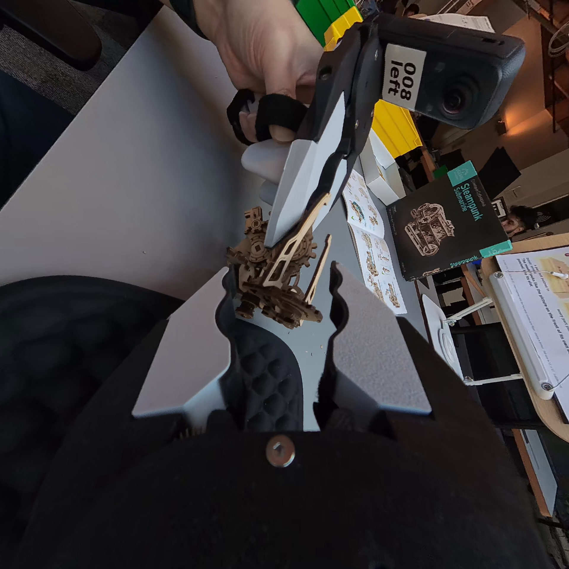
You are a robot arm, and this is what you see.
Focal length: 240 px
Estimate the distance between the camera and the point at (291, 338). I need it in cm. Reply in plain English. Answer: The distance between the lens and the point at (291, 338) is 21.4 centimetres.
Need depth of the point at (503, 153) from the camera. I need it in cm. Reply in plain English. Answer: Measured from the camera, the point at (503, 153) is 168.9 centimetres away.
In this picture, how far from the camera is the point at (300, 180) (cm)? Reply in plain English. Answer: The picture puts the point at (300, 180) at a depth of 14.0 centimetres.
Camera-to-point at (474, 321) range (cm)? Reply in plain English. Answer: The depth of the point at (474, 321) is 146.9 centimetres.
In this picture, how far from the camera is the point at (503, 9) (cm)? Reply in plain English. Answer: The point at (503, 9) appears at a camera distance of 408.5 centimetres.
